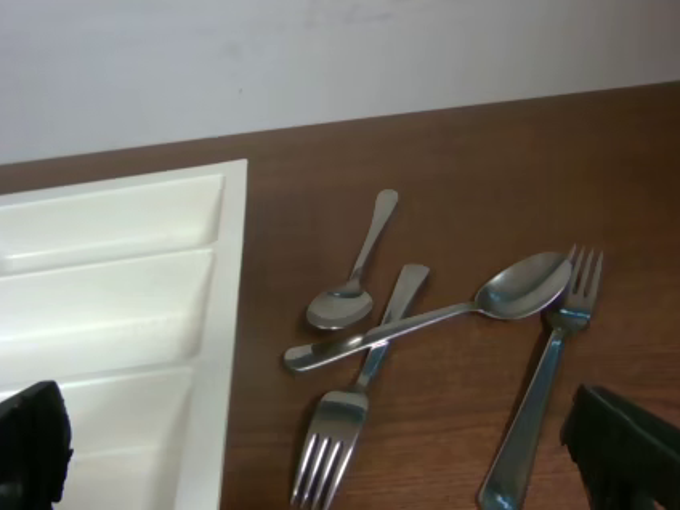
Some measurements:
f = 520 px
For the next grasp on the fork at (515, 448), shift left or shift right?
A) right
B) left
A
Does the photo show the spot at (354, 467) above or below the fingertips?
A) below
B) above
A
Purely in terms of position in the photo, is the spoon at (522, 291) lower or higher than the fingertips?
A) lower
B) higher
B
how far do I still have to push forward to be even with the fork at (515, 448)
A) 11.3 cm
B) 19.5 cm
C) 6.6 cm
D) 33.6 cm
A
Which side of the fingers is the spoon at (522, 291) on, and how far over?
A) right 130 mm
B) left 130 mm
A
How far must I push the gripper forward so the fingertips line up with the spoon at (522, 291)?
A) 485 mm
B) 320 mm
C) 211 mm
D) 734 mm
C
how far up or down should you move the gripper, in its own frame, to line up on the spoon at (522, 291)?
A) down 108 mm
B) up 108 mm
A
